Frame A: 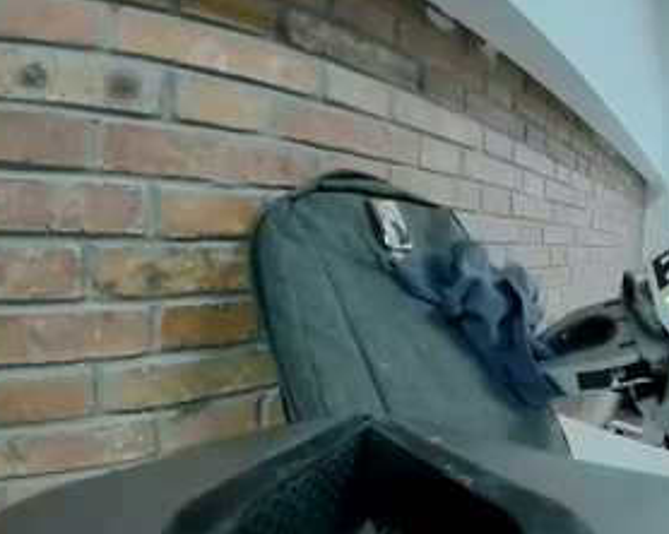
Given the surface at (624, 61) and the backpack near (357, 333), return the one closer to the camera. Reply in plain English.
The backpack near (357, 333), I think.

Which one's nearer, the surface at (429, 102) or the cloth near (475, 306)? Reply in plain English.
Should be the cloth near (475, 306).

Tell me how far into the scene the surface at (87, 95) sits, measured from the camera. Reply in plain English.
Its depth is about 28.1 cm.

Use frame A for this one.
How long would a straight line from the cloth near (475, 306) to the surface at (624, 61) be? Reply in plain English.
Straight line: 112.9 cm.

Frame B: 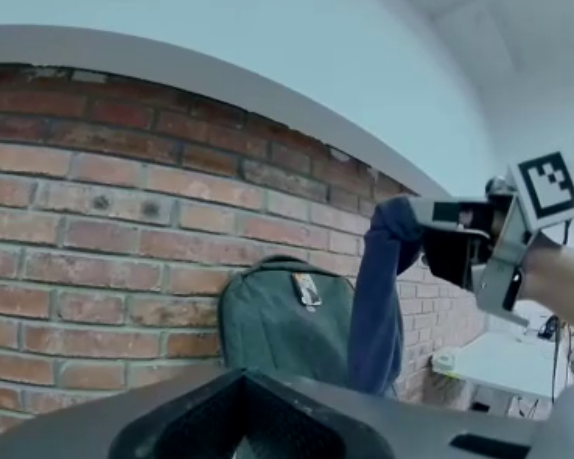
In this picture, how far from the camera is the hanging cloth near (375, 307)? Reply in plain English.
26.0 cm from the camera.

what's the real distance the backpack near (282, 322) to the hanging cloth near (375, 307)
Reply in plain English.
14.4 cm

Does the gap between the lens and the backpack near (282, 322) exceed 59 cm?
No.

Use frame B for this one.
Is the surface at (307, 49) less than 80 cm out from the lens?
Yes.

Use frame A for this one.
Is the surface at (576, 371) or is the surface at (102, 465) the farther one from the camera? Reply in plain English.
It's the surface at (102, 465).

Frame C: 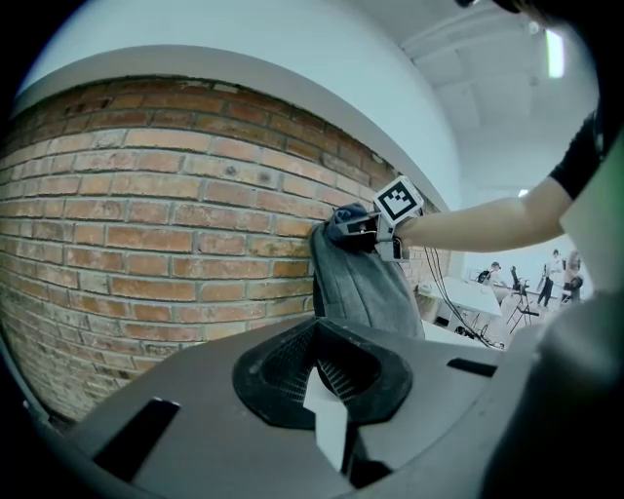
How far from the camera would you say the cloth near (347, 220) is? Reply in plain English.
That's 31.0 cm.

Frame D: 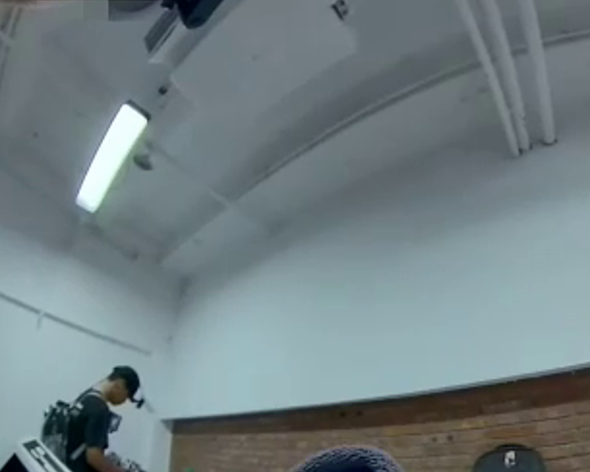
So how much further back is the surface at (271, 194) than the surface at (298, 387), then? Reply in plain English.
The surface at (271, 194) is farther by 108.9 cm.

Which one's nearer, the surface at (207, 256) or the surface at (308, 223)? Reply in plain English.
The surface at (308, 223) sits closer.

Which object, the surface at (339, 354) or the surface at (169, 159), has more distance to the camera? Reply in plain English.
It's the surface at (169, 159).

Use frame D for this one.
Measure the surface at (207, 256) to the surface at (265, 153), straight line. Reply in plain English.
~153.8 cm

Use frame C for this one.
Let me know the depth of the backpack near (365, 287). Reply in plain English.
About 28.2 cm.

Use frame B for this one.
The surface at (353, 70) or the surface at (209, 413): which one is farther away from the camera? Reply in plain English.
The surface at (353, 70), I'd say.

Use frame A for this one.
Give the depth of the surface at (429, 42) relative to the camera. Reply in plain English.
I'd estimate 51.6 cm.

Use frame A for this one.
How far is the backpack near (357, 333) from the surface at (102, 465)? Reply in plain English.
roughly 30.9 cm

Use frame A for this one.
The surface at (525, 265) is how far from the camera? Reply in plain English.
77.9 cm, roughly.

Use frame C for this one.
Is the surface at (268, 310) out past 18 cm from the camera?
Yes.

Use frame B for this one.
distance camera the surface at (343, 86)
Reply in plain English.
It's about 48.3 cm away.

